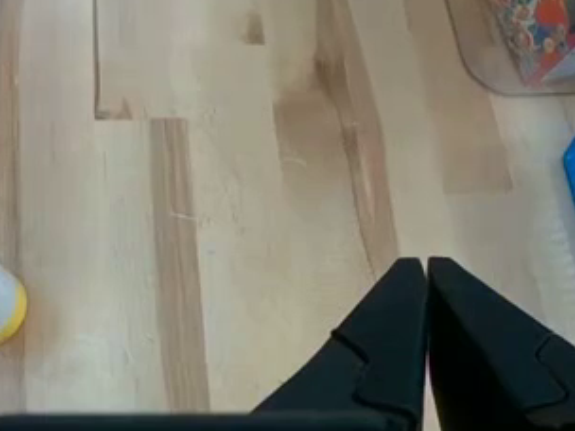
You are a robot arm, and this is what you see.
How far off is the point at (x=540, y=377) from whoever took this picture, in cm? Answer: Roughly 6.2 centimetres.
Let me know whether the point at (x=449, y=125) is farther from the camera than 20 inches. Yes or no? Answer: No.
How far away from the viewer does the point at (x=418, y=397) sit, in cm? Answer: Depth: 6.2 centimetres.
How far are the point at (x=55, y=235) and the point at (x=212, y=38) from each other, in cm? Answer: I get 13.0 centimetres.
